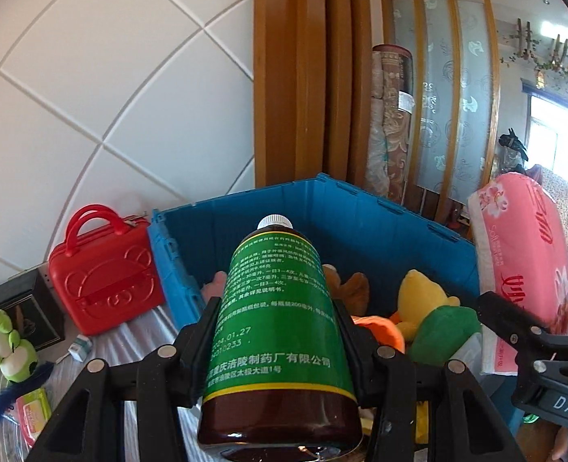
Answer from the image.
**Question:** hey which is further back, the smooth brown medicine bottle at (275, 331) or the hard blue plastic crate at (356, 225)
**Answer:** the hard blue plastic crate

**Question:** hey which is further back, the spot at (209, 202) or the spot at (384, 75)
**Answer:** the spot at (384, 75)

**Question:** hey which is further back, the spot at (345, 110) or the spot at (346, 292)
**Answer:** the spot at (345, 110)

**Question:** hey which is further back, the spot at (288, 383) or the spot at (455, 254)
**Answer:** the spot at (455, 254)

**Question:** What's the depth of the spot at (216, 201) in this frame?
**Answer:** 467 mm

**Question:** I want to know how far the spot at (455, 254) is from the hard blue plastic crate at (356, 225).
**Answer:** 220 mm

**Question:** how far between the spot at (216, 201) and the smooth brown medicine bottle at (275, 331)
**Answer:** 421 mm

